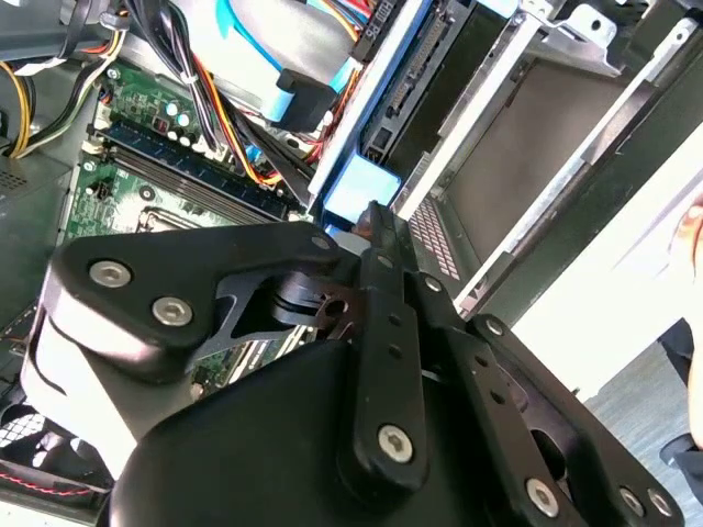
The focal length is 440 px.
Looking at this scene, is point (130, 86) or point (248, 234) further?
point (130, 86)

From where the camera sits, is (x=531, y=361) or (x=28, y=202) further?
(x=28, y=202)

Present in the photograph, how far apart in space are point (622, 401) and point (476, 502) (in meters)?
1.911

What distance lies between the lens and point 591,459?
0.087 meters

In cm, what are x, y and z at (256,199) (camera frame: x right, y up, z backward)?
(-6.8, 4.5, -31.4)

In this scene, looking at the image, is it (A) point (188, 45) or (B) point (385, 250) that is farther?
(A) point (188, 45)

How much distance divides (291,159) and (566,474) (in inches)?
8.52

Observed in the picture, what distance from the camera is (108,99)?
288 millimetres

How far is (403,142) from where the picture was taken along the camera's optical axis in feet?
0.570

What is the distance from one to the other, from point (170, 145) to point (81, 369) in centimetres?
27.1

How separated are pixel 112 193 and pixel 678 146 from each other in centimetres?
34.9

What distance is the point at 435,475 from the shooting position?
69mm

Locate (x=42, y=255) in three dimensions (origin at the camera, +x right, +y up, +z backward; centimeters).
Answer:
(-25.1, 0.5, -35.0)

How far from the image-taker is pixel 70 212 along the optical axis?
13.45 inches

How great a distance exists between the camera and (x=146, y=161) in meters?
0.296

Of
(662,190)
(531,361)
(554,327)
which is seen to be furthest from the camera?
(554,327)

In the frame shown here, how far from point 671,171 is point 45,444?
50.5 centimetres

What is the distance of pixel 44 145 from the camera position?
0.323m

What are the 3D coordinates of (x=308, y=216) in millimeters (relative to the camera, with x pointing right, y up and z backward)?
(-32, 33, -329)

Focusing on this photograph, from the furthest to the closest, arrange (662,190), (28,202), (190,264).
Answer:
(662,190) > (28,202) > (190,264)

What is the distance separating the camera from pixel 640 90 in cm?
14.9

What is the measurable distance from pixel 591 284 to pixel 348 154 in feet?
0.992

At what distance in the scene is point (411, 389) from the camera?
0.076 meters
